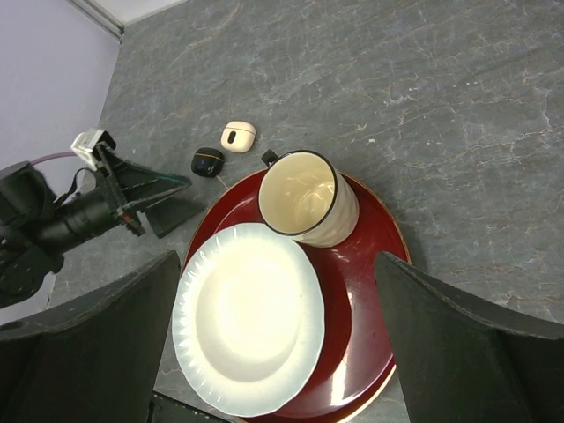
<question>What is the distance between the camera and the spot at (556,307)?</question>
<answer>28.8 cm</answer>
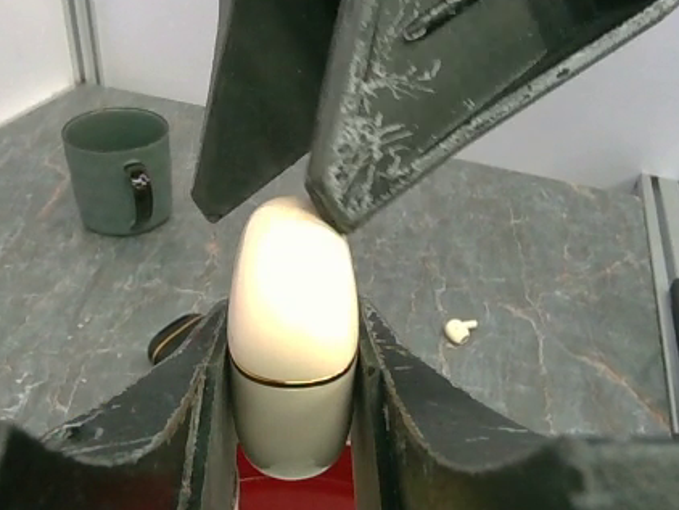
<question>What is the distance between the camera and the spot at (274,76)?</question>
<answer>20.3 cm</answer>
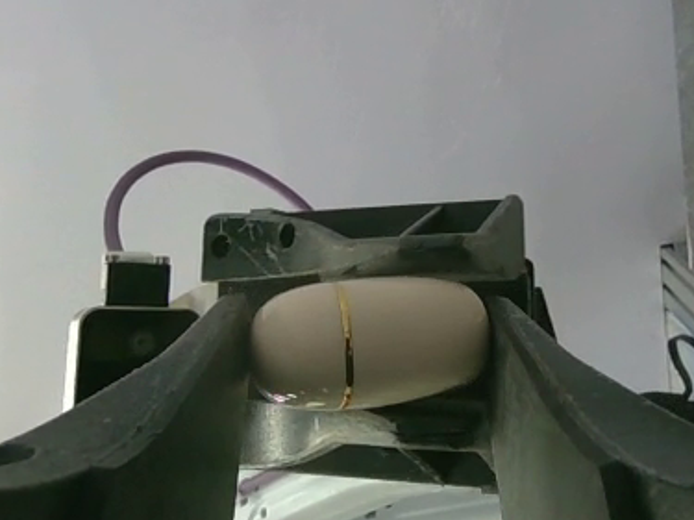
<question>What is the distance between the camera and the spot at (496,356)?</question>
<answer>12.2 cm</answer>
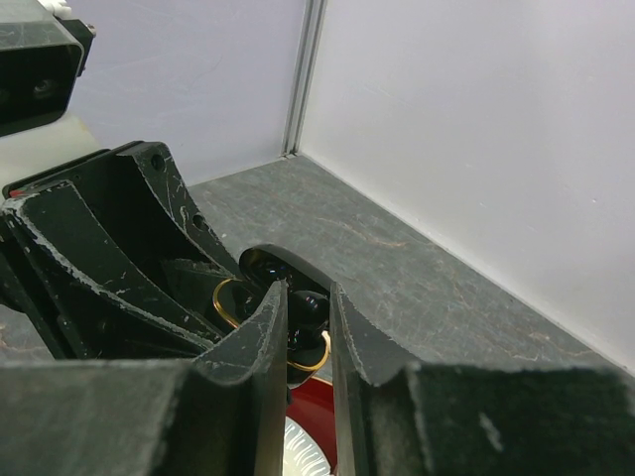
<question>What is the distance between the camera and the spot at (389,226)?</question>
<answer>76.0 cm</answer>
